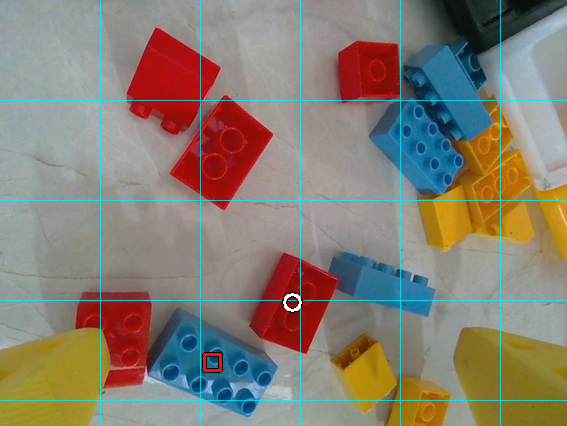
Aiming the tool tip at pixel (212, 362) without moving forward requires 34 mm left and 72 mm down.
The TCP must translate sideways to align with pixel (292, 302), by 8 mm right.
